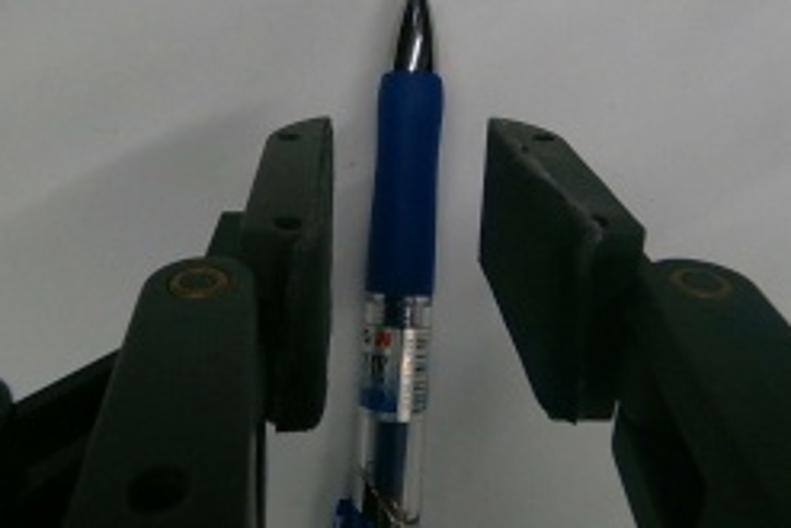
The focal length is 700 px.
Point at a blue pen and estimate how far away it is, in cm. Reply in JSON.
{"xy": [379, 513], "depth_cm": 10.3}
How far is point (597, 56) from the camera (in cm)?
13.2
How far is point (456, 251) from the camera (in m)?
0.126
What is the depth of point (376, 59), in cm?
12.8
